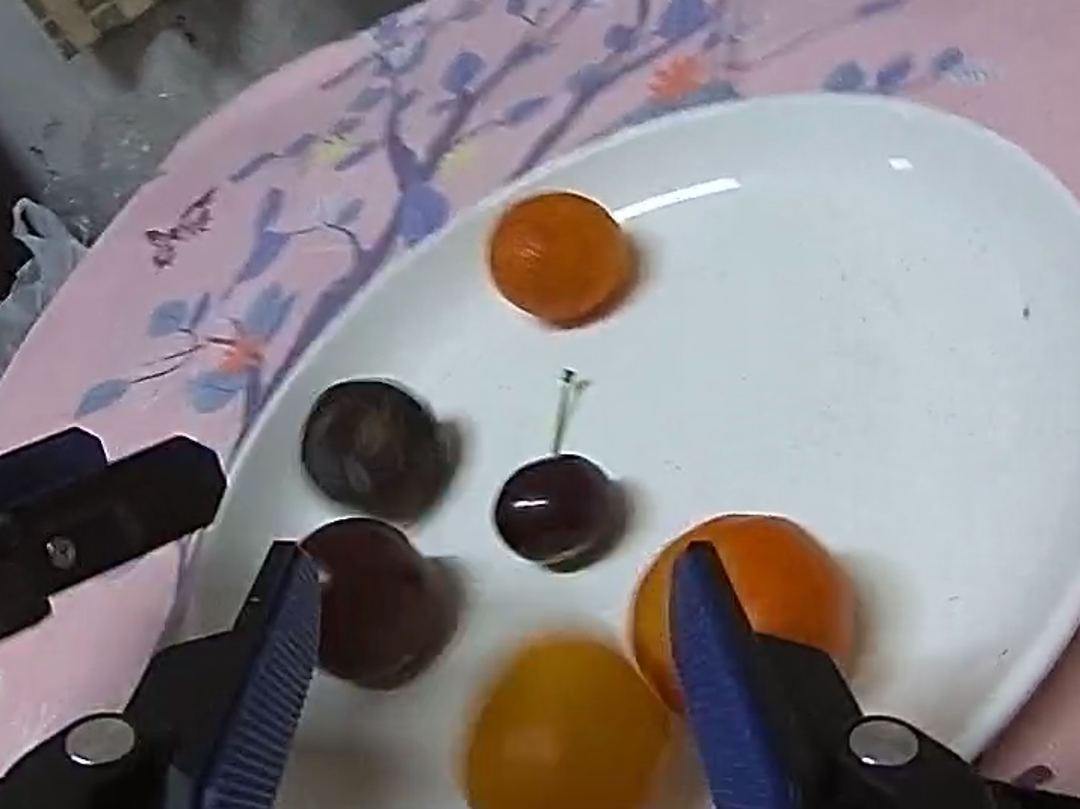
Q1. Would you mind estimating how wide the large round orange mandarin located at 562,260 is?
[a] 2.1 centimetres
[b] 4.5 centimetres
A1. b

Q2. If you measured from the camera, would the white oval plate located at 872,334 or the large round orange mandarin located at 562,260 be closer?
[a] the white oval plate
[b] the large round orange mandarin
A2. a

